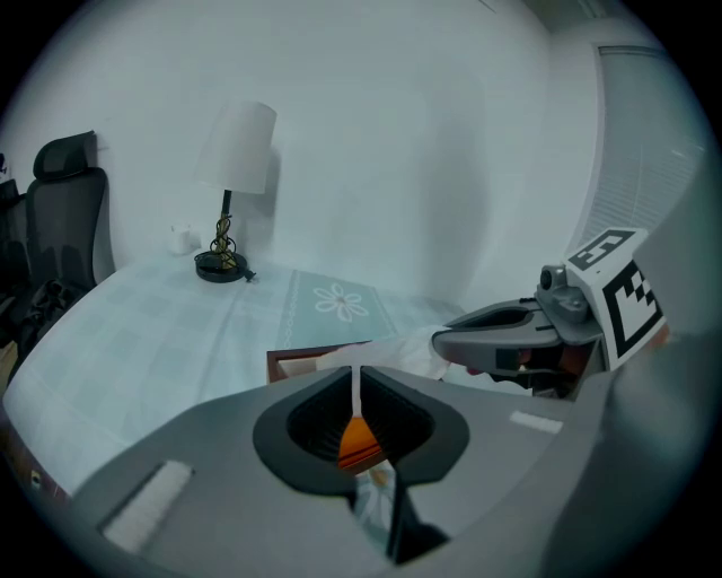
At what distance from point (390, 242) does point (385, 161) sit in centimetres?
23.7

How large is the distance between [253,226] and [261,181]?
167mm

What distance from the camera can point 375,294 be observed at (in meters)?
0.552

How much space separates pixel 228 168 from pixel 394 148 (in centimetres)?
40.5

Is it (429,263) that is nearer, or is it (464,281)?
(429,263)

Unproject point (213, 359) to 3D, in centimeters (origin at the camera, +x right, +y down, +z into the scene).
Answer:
(-21.1, 10.4, 19.0)

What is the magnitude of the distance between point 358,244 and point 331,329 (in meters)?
0.279

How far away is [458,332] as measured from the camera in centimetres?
13.2

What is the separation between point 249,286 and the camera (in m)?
0.355

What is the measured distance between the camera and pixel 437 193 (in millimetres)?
473

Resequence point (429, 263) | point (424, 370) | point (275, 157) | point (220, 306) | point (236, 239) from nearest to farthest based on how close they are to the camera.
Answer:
point (424, 370) < point (220, 306) < point (275, 157) < point (236, 239) < point (429, 263)

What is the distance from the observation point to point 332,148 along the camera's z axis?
36.2cm

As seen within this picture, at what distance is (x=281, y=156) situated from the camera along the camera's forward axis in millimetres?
345

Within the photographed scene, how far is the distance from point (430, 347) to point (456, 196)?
0.558 m

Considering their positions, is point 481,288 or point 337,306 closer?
point 337,306

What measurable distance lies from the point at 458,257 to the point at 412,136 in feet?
1.515

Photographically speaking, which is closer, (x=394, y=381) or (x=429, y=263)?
(x=394, y=381)

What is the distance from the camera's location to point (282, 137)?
12.61 inches

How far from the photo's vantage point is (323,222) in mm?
457

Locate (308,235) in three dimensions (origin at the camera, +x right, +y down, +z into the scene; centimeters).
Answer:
(-14.7, -15.0, 46.5)

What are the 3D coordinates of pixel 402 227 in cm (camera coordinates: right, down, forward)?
(13.2, -18.9, 51.0)

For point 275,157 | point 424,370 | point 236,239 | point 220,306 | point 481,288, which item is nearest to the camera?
point 424,370

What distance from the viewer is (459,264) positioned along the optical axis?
2.079 feet
